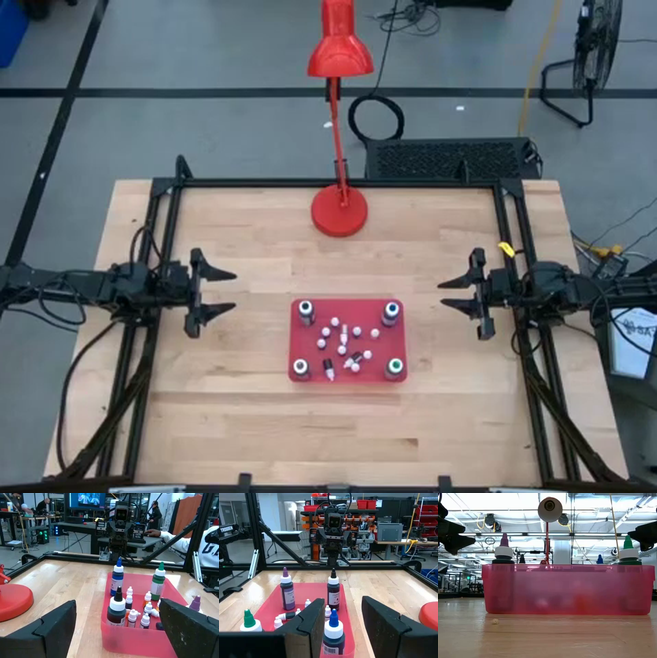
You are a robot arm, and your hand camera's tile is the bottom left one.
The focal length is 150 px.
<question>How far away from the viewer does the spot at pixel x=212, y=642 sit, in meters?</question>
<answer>The depth is 0.062 meters.</answer>
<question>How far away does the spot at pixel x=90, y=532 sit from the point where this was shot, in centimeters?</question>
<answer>Roughly 119.7 centimeters.</answer>
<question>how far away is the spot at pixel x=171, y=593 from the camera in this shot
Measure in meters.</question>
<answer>Around 0.421 meters.</answer>
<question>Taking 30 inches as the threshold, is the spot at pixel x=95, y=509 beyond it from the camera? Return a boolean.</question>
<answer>True</answer>
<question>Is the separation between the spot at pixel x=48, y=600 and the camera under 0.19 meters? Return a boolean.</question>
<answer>False</answer>
